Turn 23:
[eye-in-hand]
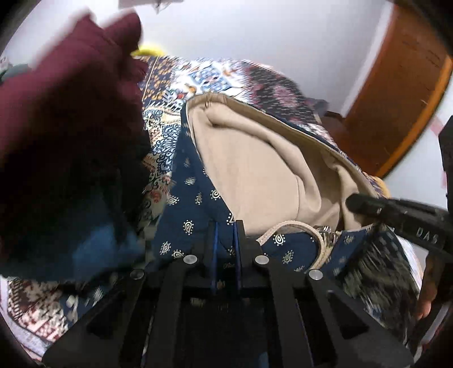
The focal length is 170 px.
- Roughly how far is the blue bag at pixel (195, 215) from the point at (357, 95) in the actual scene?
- Around 223.8 centimeters.
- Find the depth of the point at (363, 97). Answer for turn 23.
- About 131.7 centimeters.
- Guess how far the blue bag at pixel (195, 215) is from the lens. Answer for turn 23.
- I'd say 11.7 centimeters.
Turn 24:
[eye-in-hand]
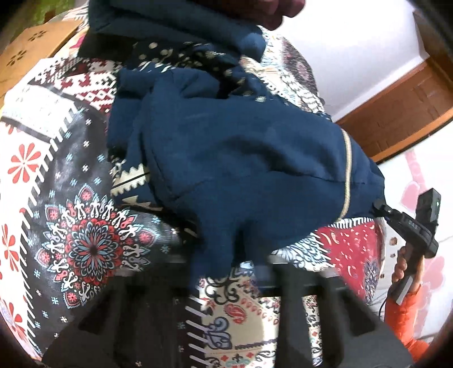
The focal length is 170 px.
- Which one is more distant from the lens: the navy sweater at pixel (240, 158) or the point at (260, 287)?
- That's the navy sweater at pixel (240, 158).
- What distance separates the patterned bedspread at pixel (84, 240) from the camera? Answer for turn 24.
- That's 9.8 centimeters.
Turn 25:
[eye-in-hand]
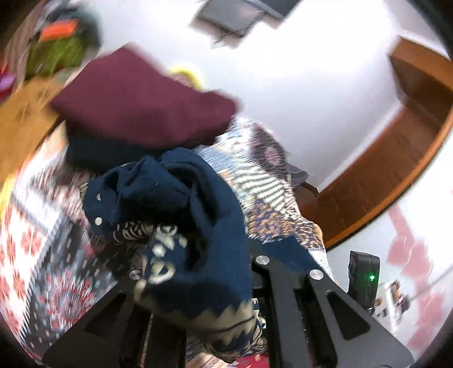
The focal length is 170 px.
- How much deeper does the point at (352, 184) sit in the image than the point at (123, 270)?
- It's 159.2 centimeters farther away.
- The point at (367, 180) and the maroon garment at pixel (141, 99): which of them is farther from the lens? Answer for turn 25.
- The point at (367, 180) is more distant.
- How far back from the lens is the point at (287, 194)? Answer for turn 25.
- The camera is 69.4 centimeters from the point at (287, 194).
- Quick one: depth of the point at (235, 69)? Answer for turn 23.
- It's roughly 42.1 centimeters from the lens.
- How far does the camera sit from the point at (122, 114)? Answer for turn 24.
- It's roughly 13.1 centimeters from the lens.
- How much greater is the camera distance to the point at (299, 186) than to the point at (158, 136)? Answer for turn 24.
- Roughly 2.2 centimeters.
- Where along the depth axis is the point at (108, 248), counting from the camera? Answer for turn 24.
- That's 10.8 centimeters.
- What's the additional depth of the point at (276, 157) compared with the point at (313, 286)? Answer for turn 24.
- The point at (276, 157) is farther by 5.9 centimeters.
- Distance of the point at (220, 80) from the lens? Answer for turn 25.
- I'd say 124.3 centimeters.
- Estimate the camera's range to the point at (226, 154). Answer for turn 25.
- Around 53.5 centimeters.
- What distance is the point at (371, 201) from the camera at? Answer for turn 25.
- Close to 145.5 centimeters.
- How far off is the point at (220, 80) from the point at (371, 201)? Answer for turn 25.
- It's about 199.4 centimeters.
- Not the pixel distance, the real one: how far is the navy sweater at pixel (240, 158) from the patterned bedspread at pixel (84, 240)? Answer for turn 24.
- approx 14.0 centimeters
